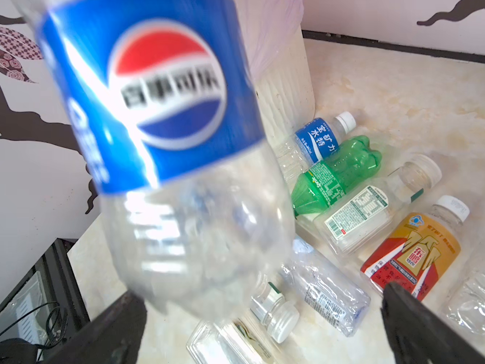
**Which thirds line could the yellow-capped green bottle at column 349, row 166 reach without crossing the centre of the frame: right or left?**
right

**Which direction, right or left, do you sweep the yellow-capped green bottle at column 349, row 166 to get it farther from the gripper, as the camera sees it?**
right

